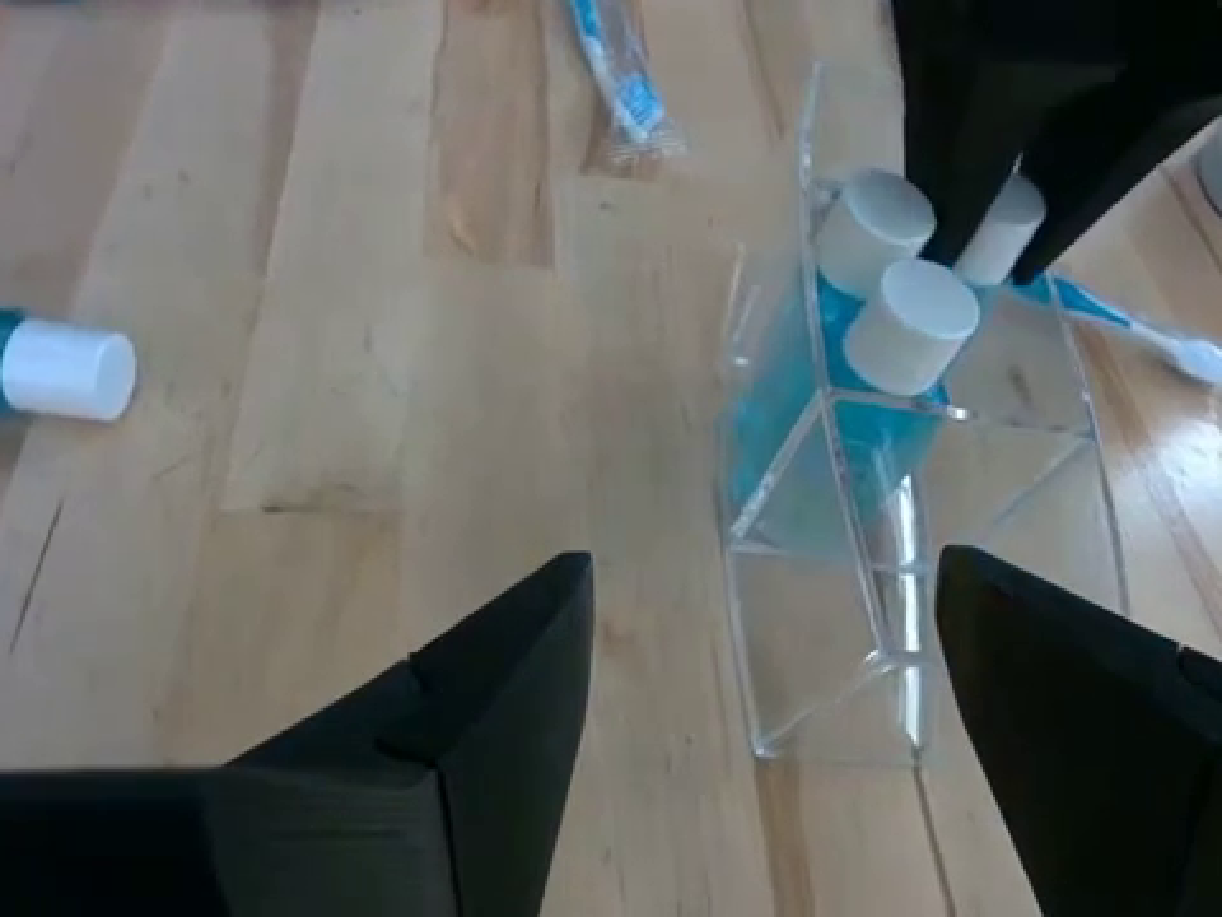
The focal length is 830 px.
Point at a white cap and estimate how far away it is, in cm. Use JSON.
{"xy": [64, 360], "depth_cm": 19.7}
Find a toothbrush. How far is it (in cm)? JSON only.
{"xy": [1197, 355], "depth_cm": 32.4}
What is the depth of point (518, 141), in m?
0.31
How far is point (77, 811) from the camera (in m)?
0.04
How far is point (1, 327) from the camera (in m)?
0.20
